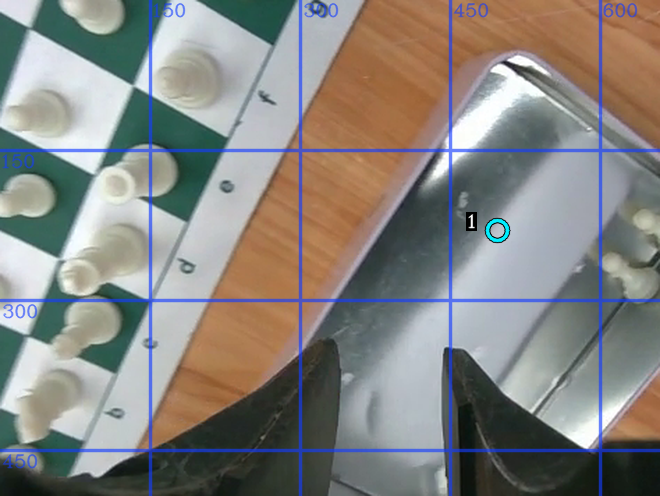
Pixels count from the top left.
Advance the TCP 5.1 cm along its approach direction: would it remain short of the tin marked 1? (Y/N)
Y

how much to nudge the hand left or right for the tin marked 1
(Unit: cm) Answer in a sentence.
The lateral offset of the tin marked 1 from the gripper fingertips is 4.0 cm to the right.

